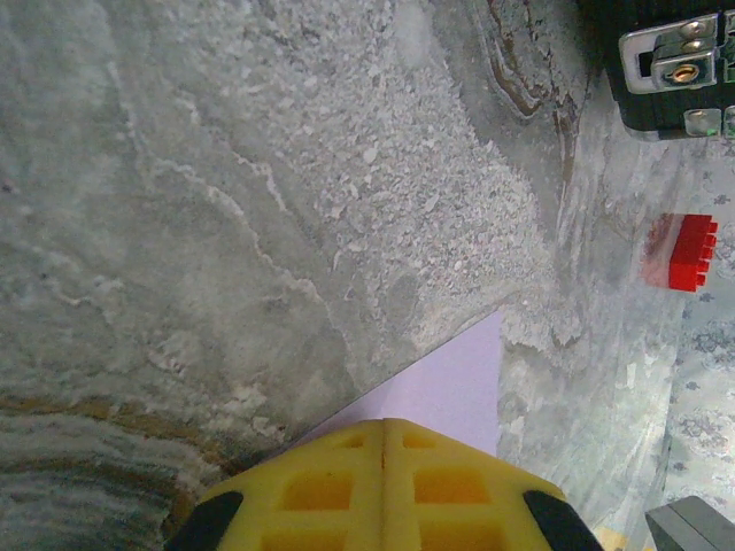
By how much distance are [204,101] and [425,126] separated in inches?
2.00

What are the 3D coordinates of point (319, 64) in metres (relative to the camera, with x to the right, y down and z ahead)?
(-0.009, -0.035, 0.074)

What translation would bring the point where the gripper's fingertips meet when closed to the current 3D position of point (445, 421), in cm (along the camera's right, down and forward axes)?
(1.8, 0.5, 2.9)

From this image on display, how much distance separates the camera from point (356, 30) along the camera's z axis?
7.8 cm

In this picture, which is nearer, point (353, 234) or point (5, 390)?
point (5, 390)

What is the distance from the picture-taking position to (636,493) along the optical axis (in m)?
0.42

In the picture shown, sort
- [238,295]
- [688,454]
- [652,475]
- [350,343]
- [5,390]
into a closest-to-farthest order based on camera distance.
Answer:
[5,390]
[238,295]
[350,343]
[652,475]
[688,454]

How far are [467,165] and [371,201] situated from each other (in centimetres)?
3.7

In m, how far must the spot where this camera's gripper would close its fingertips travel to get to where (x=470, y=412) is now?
0.05

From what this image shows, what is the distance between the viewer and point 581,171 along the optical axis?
0.18 metres

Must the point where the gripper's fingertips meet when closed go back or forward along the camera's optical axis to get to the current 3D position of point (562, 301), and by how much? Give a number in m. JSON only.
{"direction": "forward", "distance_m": 0.087}

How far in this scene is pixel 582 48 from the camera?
15.9 centimetres

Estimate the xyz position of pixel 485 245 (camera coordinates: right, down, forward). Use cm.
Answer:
(3.1, -0.9, 12.5)

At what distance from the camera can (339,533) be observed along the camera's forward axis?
0.06m

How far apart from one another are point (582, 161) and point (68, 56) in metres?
0.17

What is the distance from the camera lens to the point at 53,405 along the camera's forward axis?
52 millimetres

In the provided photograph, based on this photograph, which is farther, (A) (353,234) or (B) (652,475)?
(B) (652,475)

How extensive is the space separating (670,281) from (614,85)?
28.6cm

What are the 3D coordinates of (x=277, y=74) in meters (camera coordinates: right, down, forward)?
(-0.015, -0.031, 0.068)

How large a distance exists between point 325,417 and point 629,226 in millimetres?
229

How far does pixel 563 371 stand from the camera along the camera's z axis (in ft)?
0.64

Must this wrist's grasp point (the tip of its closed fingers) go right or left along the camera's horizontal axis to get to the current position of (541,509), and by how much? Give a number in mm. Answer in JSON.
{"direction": "right", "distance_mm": 21}

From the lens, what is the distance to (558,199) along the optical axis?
162 millimetres

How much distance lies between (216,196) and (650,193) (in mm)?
289

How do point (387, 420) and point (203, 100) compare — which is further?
point (387, 420)

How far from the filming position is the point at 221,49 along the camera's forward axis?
61 mm

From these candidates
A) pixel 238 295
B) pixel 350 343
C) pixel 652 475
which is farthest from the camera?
pixel 652 475
